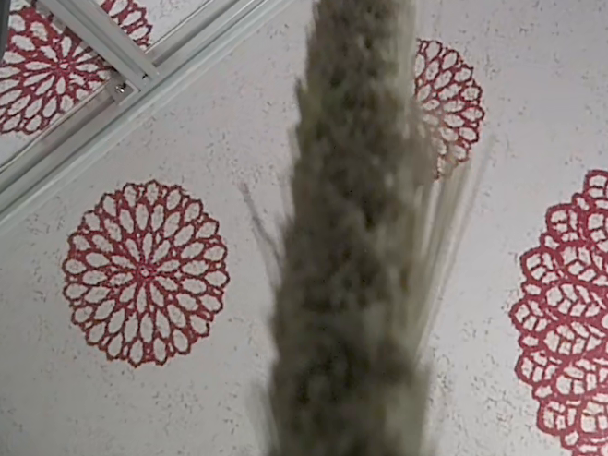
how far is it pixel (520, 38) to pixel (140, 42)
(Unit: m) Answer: About 0.436 meters
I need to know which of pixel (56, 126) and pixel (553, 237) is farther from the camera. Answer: Pixel (56, 126)
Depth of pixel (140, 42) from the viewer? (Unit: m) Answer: About 0.736 meters
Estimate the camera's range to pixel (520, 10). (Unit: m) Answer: About 0.719 meters
